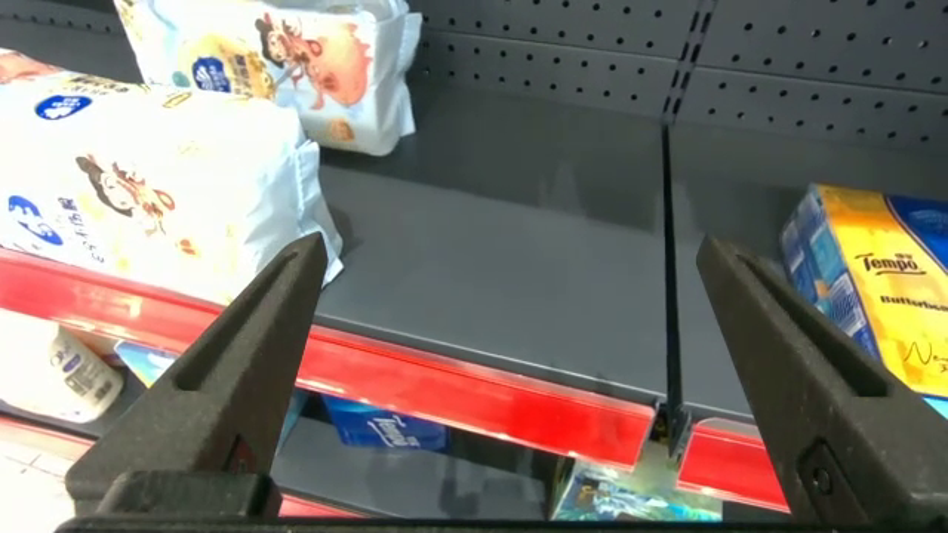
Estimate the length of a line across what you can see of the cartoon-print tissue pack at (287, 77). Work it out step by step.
Actual size ≈ 20.3 cm
Edge pixels: (144, 77), (403, 77)
Size in the image = 403 − 144 = 259 px
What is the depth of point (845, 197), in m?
0.305
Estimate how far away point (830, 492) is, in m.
0.075
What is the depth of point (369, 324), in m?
0.290
